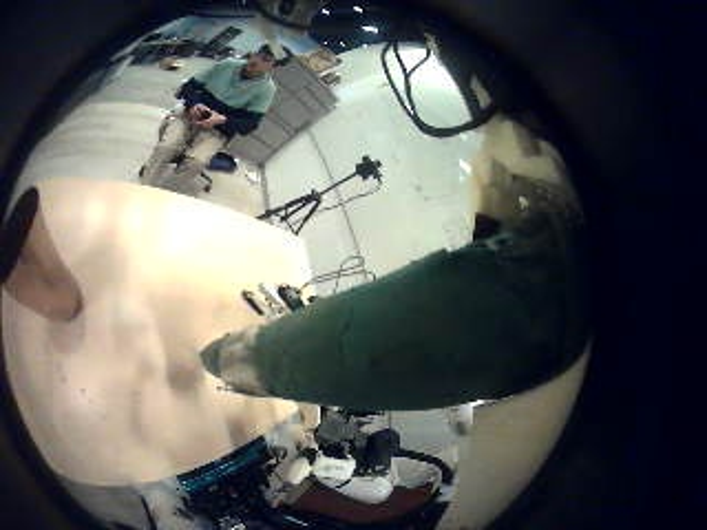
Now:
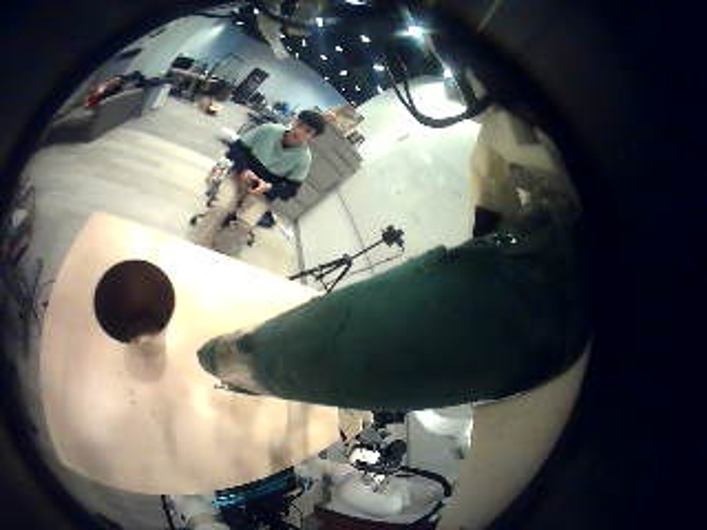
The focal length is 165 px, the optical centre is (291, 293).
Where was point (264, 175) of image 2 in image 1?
[217, 108]
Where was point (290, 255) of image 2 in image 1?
[256, 201]
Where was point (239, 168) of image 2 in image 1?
[190, 104]
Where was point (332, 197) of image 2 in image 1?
[303, 138]
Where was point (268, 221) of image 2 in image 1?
[229, 165]
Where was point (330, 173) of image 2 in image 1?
[301, 112]
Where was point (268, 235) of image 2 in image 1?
[230, 180]
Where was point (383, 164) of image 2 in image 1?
[362, 107]
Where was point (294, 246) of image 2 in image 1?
[261, 191]
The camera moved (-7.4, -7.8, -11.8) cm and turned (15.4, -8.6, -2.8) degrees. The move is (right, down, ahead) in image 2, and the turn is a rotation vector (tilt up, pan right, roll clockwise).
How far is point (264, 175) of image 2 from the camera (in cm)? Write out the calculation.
Same point in image 1: (217, 108)
Lens distortion: too large to triangulate
Estimated depth ~ 101.8 cm
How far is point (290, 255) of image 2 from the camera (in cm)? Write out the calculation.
Same point in image 1: (256, 201)
Lens distortion: too large to triangulate
Estimated depth ~ 213.5 cm
